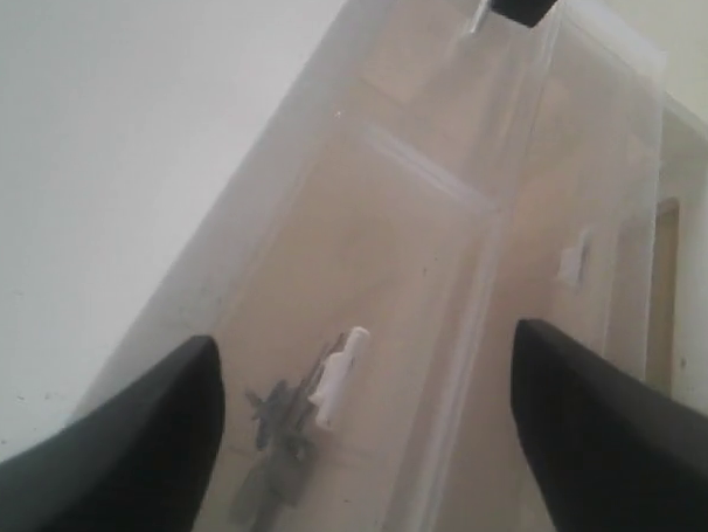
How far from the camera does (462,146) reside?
0.23 meters

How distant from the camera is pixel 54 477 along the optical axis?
7.0 cm

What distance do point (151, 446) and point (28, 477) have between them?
2.0cm

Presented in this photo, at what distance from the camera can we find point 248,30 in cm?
42.8

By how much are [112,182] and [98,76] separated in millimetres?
73

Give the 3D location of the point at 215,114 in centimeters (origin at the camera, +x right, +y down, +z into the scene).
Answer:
(-9.5, -10.5, 39.3)

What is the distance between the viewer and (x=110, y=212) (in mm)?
337

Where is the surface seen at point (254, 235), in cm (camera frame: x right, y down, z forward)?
(-2.9, -0.9, 16.5)

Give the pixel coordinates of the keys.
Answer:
(278, 422)

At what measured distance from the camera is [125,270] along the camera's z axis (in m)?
0.33

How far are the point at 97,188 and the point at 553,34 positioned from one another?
266mm

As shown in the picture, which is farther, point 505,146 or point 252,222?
point 505,146

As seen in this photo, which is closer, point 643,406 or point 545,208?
point 643,406

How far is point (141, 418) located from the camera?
3.43 inches

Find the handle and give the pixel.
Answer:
(338, 375)

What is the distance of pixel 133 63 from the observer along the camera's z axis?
1.226 ft

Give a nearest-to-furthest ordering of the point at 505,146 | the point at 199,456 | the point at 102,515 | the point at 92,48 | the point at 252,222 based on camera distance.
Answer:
the point at 102,515 < the point at 199,456 < the point at 252,222 < the point at 505,146 < the point at 92,48

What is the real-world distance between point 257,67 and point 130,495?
1.272 ft

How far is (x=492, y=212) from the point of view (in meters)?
0.23
